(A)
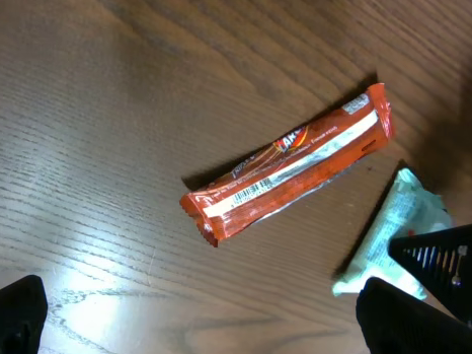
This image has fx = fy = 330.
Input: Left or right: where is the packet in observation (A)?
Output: Right.
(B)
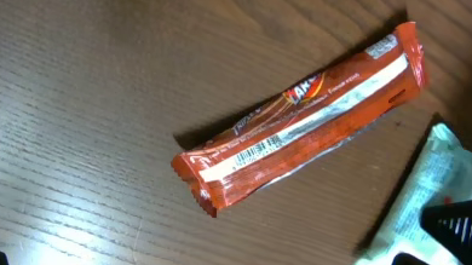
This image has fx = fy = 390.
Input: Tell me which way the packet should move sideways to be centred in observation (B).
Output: Left.
